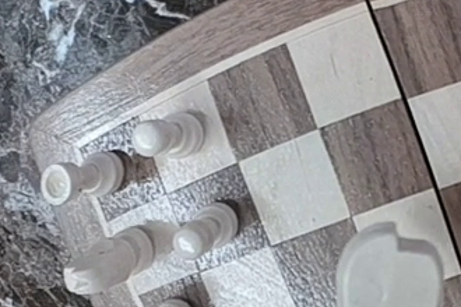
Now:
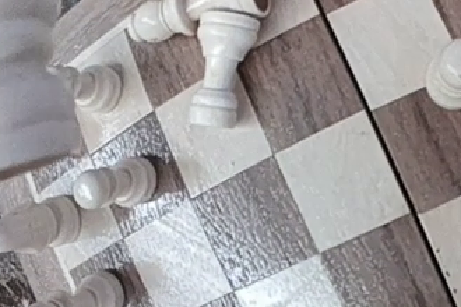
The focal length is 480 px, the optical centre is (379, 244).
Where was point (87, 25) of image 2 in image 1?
[164, 67]
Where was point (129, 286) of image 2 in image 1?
out of view
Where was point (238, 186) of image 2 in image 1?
[316, 239]
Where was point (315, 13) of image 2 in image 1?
[397, 96]
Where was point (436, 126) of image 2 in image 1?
out of view
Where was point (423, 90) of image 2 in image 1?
out of view
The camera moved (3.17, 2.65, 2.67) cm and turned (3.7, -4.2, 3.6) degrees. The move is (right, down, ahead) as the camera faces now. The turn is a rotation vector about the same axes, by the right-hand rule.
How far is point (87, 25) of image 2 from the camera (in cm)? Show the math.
Match in image 1: (164, 67)
Lens distortion: too large to triangulate
Estimated depth ≈ 12.9 cm
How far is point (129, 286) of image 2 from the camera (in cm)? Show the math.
Match in image 1: out of view, so can't triangulate
Estimated depth ≈ 14.4 cm
